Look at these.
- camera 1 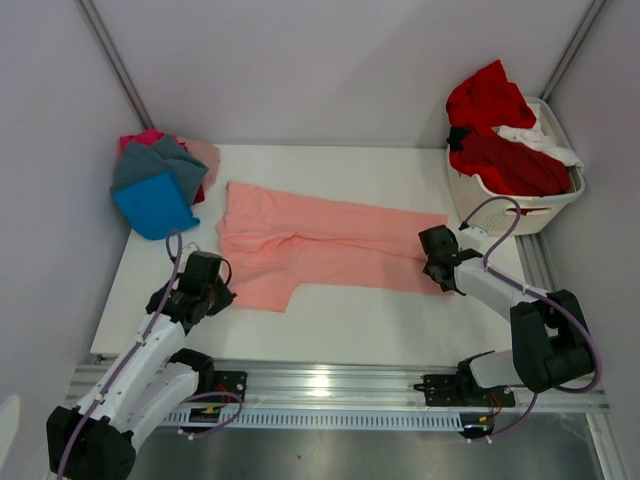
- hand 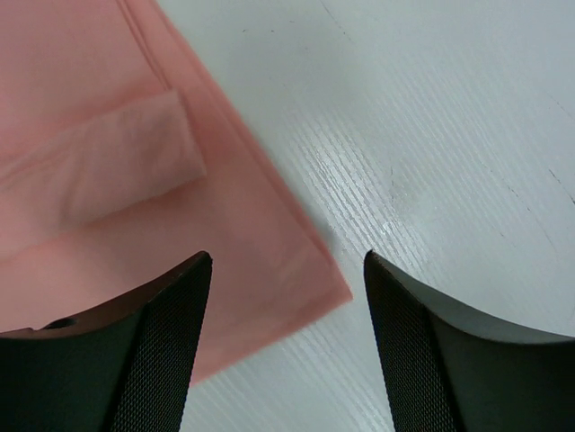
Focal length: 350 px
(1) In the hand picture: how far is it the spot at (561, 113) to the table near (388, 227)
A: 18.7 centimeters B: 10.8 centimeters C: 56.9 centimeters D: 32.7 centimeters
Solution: B: 10.8 centimeters
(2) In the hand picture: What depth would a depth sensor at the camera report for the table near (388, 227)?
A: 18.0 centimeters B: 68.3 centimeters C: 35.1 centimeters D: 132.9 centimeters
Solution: A: 18.0 centimeters
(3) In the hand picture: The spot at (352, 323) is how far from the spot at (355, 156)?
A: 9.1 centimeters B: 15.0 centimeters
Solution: A: 9.1 centimeters
